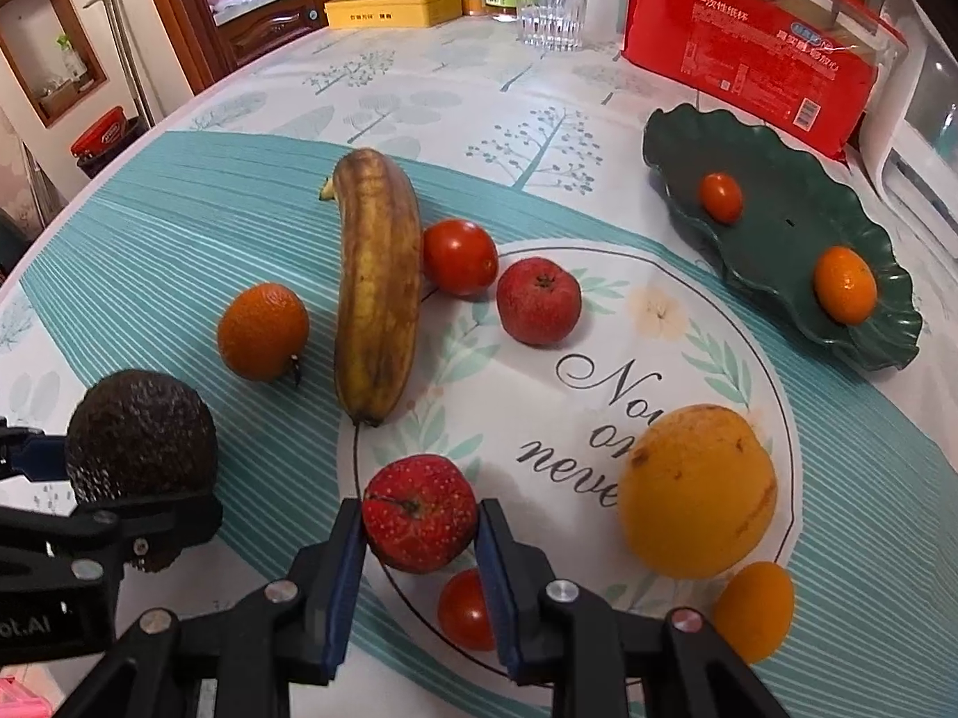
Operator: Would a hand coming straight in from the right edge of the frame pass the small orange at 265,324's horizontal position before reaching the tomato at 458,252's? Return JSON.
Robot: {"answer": "no"}
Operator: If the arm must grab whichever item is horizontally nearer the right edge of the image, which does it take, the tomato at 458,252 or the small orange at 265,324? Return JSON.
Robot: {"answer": "the tomato"}
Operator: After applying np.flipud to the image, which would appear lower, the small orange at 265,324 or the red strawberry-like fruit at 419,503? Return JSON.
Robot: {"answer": "the small orange"}
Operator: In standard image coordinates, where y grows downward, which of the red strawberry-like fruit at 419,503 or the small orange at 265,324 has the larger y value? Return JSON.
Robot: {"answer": "the red strawberry-like fruit"}
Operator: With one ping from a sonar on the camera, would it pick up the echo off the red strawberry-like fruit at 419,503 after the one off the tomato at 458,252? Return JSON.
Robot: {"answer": "no"}
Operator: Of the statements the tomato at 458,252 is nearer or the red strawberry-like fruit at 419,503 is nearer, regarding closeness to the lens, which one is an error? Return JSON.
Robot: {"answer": "the tomato is nearer"}
